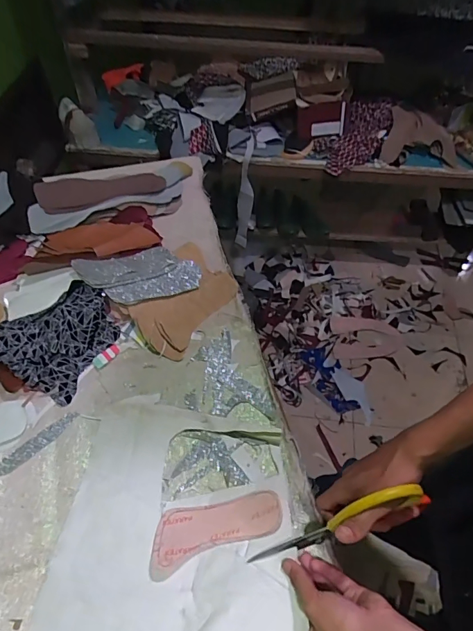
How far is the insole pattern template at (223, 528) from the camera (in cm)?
52.8
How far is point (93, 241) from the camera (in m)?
0.79
